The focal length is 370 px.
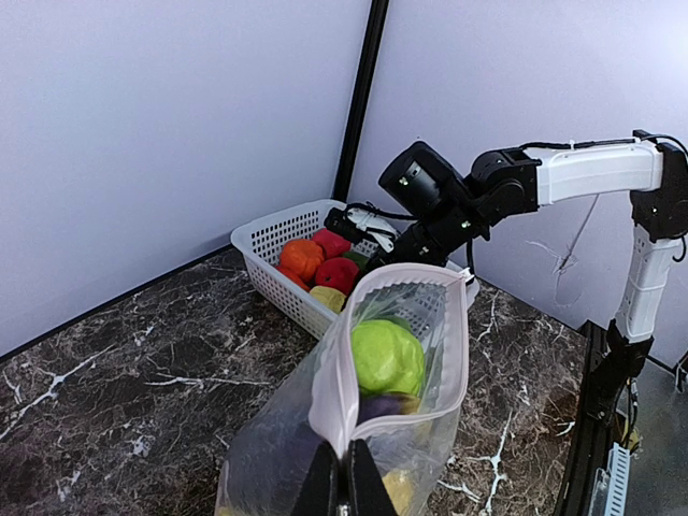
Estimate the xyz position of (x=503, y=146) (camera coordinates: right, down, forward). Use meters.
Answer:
(0.366, -0.245, 0.718)

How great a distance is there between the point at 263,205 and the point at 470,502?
0.681 metres

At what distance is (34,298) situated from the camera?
0.425 metres

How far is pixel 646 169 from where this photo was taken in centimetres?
31.6

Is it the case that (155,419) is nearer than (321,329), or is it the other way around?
(155,419)

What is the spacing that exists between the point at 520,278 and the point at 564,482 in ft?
1.686

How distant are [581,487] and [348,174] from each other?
2.876 ft

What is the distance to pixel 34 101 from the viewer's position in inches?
12.66

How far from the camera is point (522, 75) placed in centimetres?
63.1

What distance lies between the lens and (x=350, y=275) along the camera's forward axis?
59.6 cm

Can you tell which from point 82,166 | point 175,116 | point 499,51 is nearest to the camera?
point 82,166

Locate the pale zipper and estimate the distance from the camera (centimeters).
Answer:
(342, 366), 10.2 centimeters

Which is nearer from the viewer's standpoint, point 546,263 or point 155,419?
point 155,419

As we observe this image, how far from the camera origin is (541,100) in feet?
2.063

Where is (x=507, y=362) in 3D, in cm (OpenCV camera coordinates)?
(30.1, 17.9, 57.6)

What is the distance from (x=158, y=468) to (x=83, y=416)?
0.124 meters

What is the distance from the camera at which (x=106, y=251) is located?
1.689 feet

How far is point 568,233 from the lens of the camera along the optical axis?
0.696 meters
